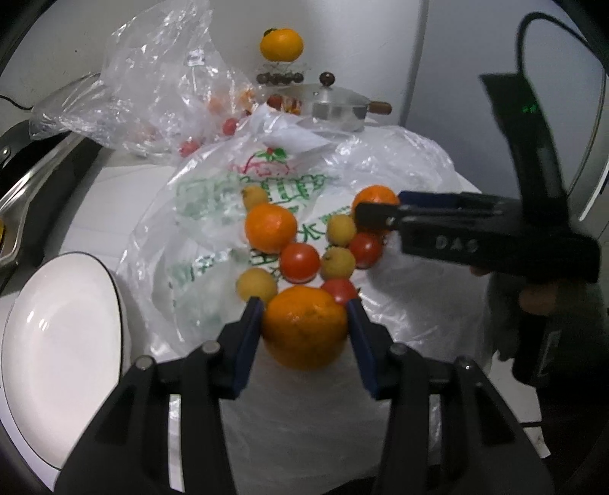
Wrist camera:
<question>I'd like the distance from the camera to the small yellow-brown fruit at x=254, y=282.</question>
<answer>139 mm</answer>
<question>What is the true 3D distance from the orange at x=303, y=320 to the small yellow-brown fruit at x=254, y=282?</question>
<answer>52 mm</answer>
<question>Confirm or deny: the orange at x=303, y=320 is wider than 70 mm.</question>
<answer>no</answer>
<question>Estimate how far from the lens the orange at x=303, y=320 is.</question>
<answer>98 mm</answer>
